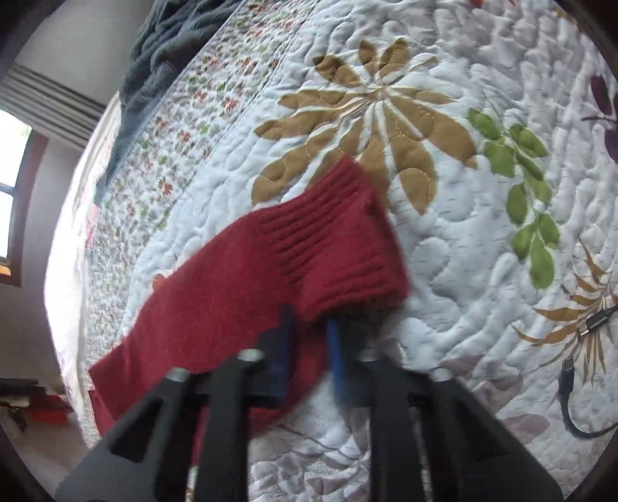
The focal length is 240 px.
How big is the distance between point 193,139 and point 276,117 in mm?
93

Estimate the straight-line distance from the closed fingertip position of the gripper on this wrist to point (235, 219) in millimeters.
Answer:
76

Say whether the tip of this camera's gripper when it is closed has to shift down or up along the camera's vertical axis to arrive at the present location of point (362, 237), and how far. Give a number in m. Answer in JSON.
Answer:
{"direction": "up", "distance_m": 0.043}

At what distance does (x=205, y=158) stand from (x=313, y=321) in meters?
0.150

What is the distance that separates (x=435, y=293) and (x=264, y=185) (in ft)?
0.362

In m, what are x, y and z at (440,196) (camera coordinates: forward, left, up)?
(0.091, -0.057, 0.025)

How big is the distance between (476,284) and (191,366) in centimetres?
16.3

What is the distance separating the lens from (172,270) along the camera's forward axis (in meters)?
0.158

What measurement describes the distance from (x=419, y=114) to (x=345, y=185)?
0.054 metres

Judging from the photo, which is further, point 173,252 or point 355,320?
point 173,252

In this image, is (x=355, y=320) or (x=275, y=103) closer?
(x=355, y=320)

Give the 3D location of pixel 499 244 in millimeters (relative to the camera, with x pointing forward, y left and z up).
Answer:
(79, -81, 4)

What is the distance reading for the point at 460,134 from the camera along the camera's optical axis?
8.4 centimetres

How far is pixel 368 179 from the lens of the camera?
10.6cm

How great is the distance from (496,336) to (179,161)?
25.7cm

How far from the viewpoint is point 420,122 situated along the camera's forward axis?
0.304 feet

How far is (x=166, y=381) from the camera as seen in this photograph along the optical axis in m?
0.062

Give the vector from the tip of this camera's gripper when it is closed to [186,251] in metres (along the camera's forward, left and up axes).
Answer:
(0.026, 0.090, 0.038)

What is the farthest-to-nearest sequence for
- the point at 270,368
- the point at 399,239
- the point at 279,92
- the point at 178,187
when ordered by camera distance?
the point at 178,187 > the point at 279,92 > the point at 399,239 > the point at 270,368

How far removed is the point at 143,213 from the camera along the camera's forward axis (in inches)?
7.47

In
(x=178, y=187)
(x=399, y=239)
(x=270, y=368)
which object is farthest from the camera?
(x=178, y=187)

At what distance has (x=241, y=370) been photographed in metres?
0.071

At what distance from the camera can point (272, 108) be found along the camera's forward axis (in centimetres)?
14.3

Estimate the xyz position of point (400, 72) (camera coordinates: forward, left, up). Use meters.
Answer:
(0.094, -0.049, 0.099)

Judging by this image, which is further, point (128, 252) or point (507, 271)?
point (128, 252)

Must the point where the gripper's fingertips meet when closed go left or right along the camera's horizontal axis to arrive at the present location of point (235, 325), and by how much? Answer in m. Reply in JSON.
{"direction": "left", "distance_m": 0.042}

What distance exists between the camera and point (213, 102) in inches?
7.02
